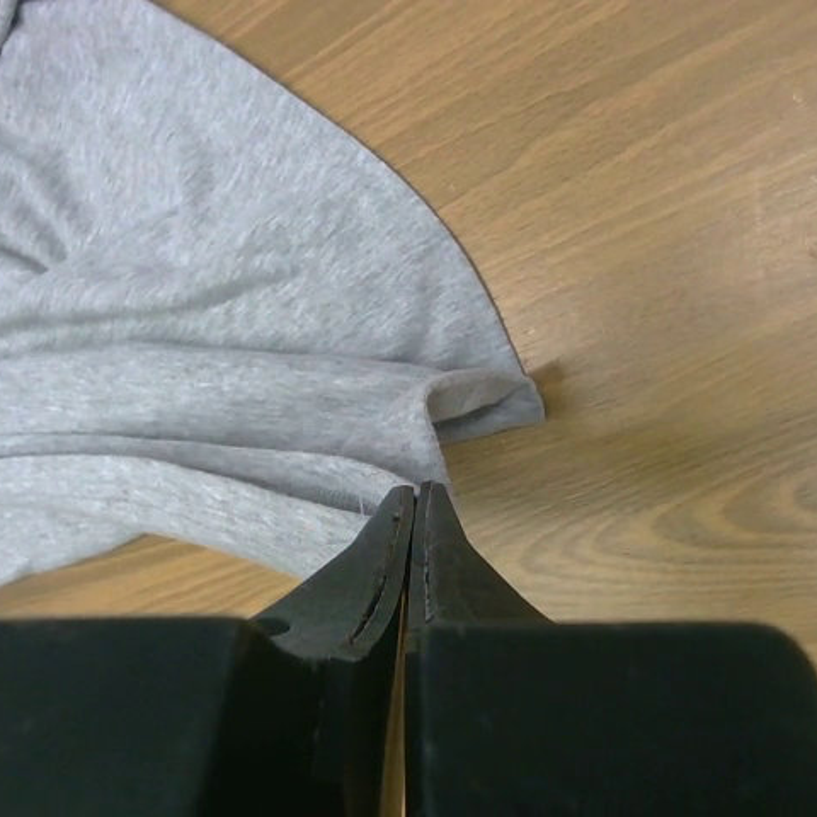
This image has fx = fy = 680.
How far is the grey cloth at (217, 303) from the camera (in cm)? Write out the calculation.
Physical span ≈ 19.7 cm
Endpoints: (217, 45), (217, 548)
Span in pixels = 548 - 45 = 503 px
Distance = focal length * physical span / span in pixels = 680 * 19.7 / 503 = 26.6 cm
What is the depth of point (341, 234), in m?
0.25
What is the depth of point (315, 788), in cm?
5.1
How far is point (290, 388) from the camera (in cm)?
24.5
